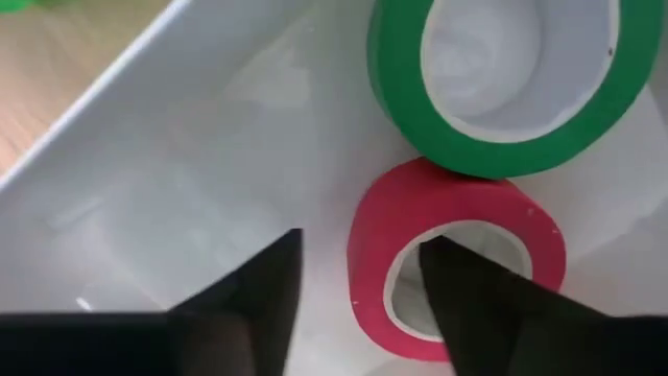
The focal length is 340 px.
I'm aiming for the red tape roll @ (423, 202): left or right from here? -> right
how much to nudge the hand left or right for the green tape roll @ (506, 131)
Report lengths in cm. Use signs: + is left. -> -3
